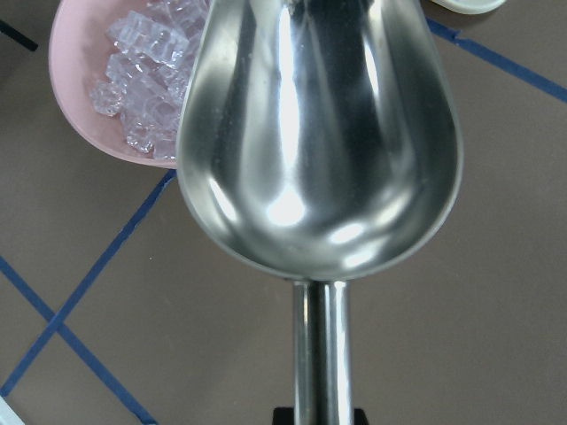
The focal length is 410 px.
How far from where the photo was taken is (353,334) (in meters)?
0.309

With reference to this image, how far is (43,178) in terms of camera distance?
392 mm

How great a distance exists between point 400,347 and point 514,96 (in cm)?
21.1

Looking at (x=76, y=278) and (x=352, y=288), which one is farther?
(x=76, y=278)

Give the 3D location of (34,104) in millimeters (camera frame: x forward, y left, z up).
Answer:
(411, 251, 108)

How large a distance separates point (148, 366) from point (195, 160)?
26.6 centimetres

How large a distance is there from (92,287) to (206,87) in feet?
0.908

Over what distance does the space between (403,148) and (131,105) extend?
0.765 feet

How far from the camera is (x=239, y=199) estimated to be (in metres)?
0.129

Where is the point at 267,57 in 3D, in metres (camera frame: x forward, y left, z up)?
(0.177, 0.008, 0.067)

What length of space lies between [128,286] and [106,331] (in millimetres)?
42

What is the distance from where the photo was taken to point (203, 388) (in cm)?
32.4

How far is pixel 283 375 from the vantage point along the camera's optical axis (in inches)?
12.36

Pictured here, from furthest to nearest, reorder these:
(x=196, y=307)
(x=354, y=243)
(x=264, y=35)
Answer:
1. (x=196, y=307)
2. (x=264, y=35)
3. (x=354, y=243)

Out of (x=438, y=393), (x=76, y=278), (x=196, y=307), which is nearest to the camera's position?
(x=438, y=393)

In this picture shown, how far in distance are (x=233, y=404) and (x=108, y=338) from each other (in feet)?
0.399

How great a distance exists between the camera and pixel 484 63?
1.065ft

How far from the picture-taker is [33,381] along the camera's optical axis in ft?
1.169

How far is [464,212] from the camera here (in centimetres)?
30.8

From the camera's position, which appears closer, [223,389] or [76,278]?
[223,389]

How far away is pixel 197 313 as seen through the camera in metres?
0.337

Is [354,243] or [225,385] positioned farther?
[225,385]

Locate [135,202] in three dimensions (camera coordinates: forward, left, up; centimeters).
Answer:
(36.7, 13.4, 0.8)
